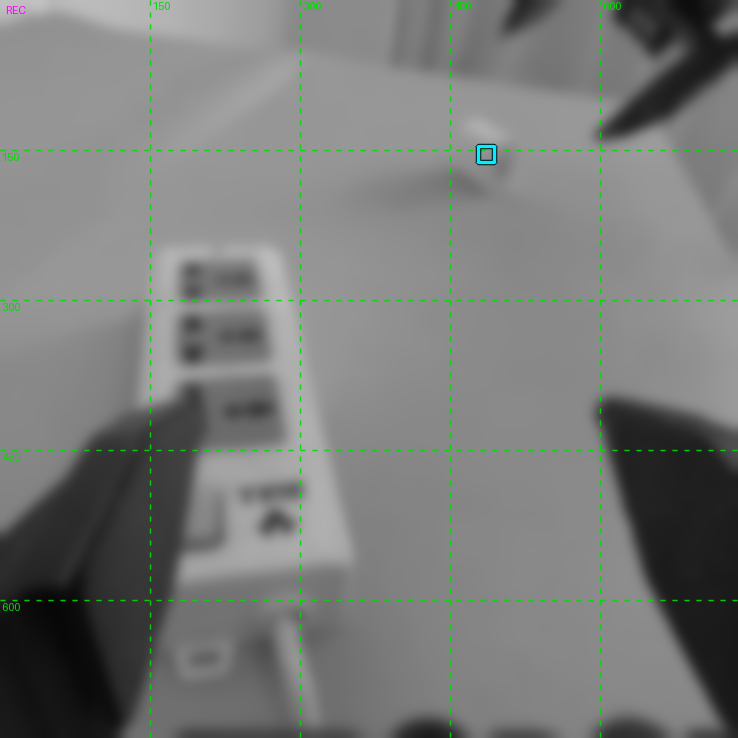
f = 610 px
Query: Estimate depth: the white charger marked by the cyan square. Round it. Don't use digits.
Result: forty-two centimetres
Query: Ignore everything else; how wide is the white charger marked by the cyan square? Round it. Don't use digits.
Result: four centimetres
